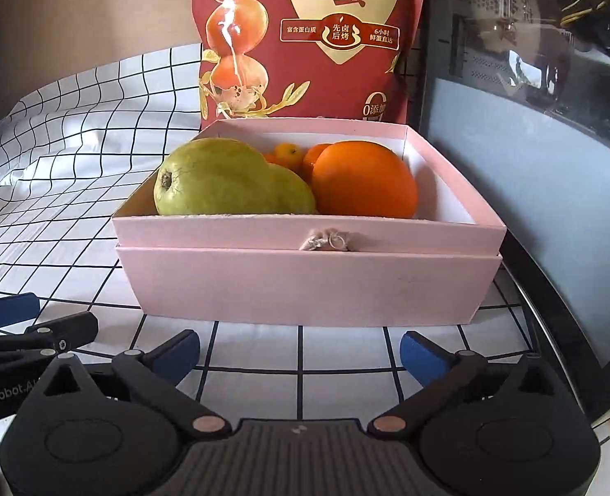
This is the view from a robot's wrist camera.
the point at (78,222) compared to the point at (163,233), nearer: point at (163,233)
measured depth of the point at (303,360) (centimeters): 14.6
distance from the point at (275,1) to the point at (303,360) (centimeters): 32.0
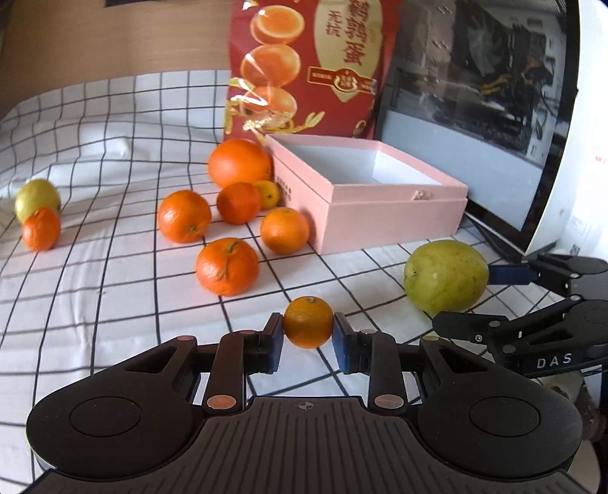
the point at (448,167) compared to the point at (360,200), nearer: point at (360,200)
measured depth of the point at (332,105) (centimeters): 39.1
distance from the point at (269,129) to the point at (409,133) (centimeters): 22.9
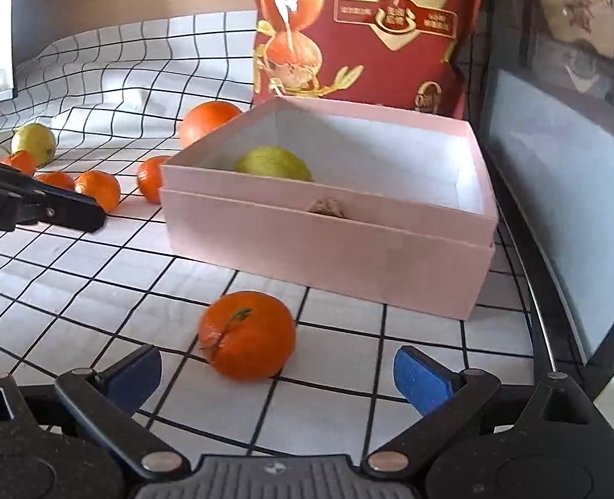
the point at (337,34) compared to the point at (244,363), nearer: point at (244,363)
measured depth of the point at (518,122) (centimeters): 27.2
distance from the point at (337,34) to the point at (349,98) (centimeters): 6.8
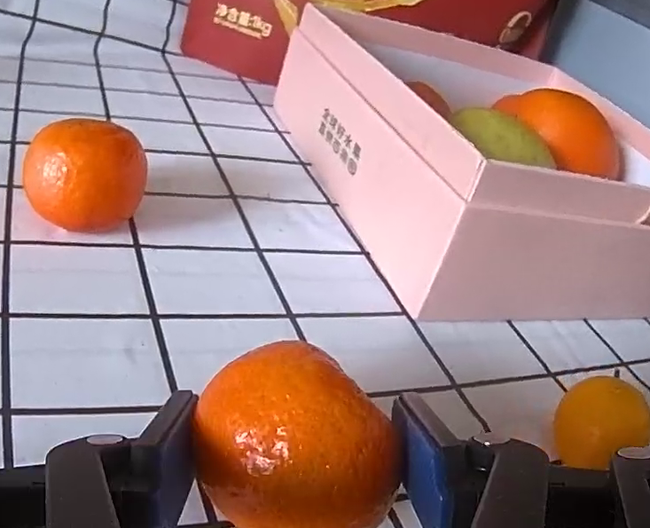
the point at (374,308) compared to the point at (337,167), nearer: point at (374,308)
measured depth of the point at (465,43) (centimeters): 40.1
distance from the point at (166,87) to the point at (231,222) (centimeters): 14.8
